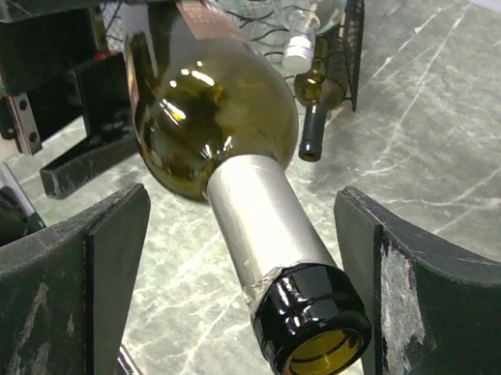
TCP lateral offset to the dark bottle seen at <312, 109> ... 76 millimetres right
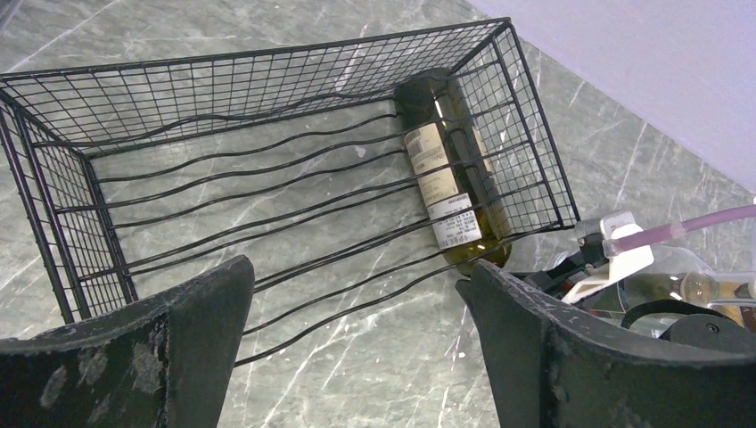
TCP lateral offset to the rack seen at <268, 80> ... 110 millimetres left
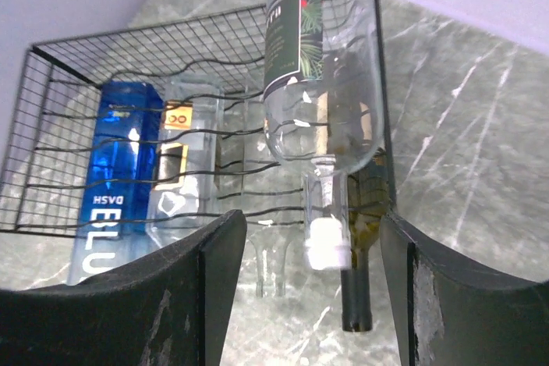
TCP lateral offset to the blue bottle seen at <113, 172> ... 240 millimetres left
